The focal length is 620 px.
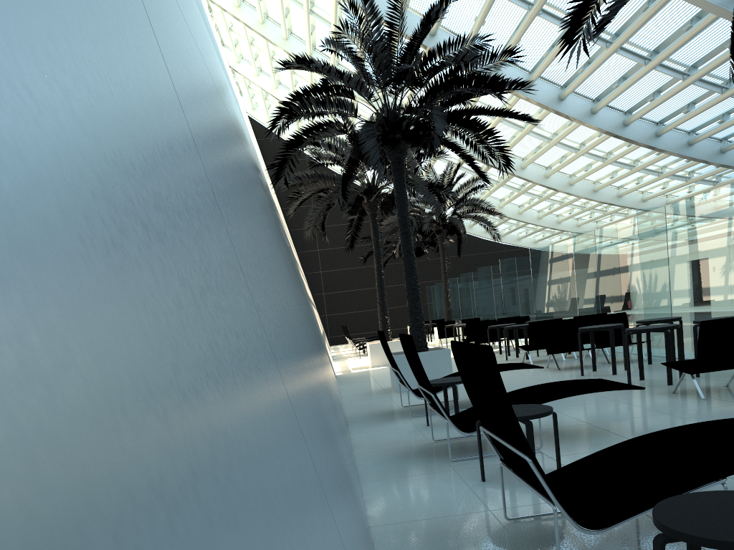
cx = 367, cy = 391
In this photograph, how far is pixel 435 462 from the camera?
5.56m

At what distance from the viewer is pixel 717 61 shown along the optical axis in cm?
1289

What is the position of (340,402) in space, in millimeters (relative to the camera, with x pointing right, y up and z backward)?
(-399, -167, -9521)

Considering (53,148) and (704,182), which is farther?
(704,182)

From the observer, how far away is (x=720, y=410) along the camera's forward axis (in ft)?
20.7

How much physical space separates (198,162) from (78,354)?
4.63ft

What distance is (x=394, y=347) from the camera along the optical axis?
16818 mm

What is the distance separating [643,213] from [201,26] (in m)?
7.80

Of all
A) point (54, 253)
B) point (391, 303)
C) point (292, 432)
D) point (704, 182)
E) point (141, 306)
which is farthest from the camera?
point (391, 303)

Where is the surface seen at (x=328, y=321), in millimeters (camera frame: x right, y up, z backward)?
(-2186, 3993, -35616)

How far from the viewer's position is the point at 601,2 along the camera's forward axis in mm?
12366

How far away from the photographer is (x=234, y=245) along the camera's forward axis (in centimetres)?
187

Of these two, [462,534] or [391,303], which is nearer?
[462,534]

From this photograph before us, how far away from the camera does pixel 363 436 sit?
718cm

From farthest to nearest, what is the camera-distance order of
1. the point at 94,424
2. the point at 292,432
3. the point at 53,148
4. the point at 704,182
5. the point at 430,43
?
the point at 704,182, the point at 430,43, the point at 292,432, the point at 53,148, the point at 94,424

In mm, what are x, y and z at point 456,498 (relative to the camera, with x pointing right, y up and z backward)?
(635, -762, -4450)

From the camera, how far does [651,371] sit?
9.76 metres

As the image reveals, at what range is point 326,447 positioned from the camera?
9.01ft

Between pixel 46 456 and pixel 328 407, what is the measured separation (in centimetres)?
411

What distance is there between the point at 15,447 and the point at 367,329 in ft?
117

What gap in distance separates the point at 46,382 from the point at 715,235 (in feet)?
35.8

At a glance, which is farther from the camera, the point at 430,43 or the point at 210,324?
the point at 430,43

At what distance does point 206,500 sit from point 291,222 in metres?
35.8
